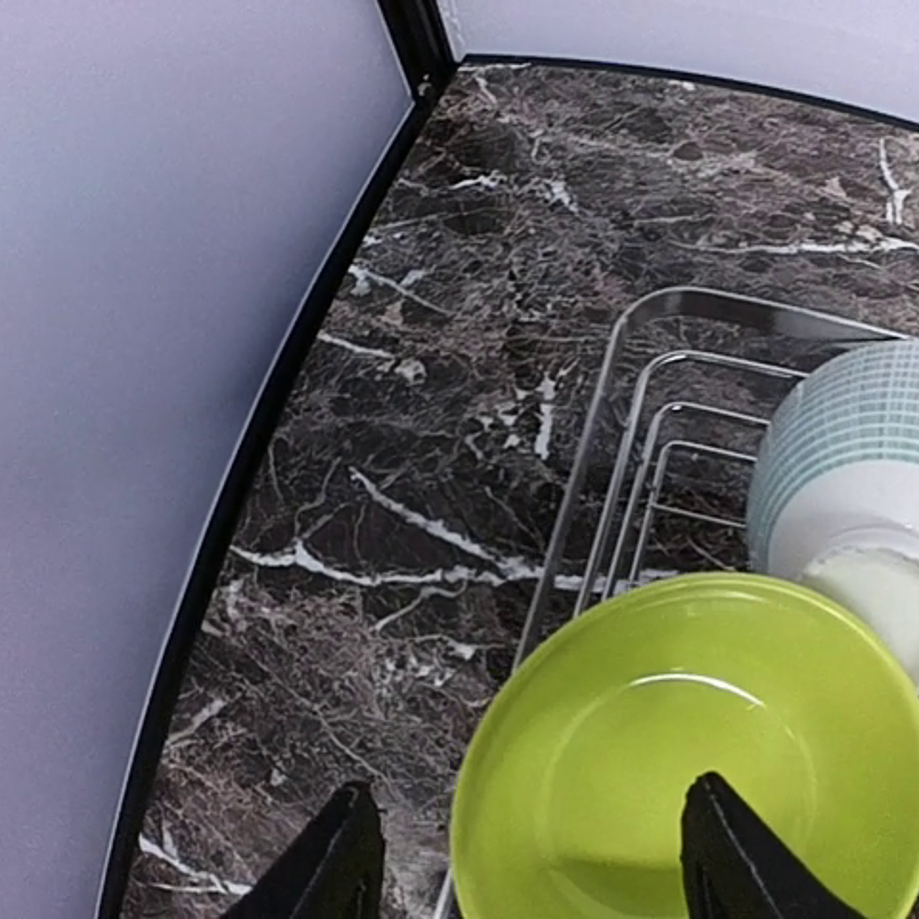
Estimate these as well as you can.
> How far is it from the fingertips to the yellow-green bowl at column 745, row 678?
Around 71 millimetres.
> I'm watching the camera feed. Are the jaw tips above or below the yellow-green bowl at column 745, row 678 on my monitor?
Below.
